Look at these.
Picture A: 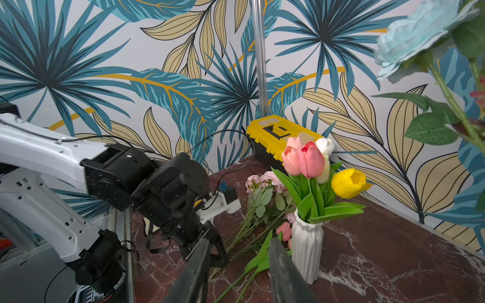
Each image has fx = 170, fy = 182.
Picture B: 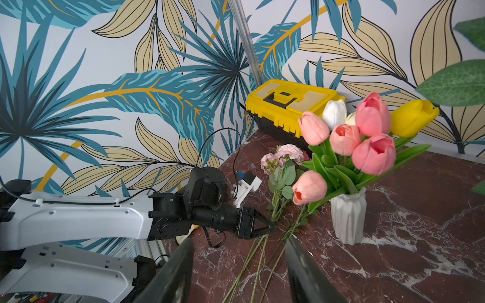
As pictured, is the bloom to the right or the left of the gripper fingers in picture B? right
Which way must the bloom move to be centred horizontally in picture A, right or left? left
